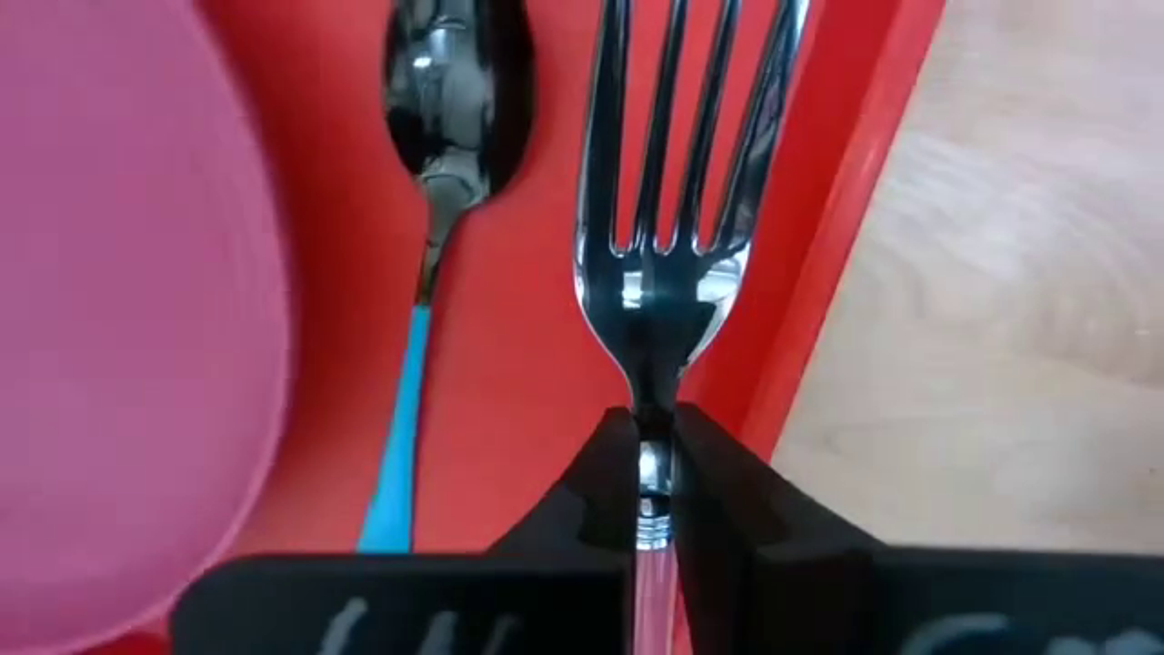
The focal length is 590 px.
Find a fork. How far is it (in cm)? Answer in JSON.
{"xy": [657, 288], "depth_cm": 10.4}
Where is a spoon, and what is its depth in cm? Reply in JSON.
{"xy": [459, 62], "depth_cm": 14.3}
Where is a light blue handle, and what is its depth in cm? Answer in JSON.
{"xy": [386, 537], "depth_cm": 20.6}
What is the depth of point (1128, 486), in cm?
17.3
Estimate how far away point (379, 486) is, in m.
0.202
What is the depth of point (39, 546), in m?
0.207
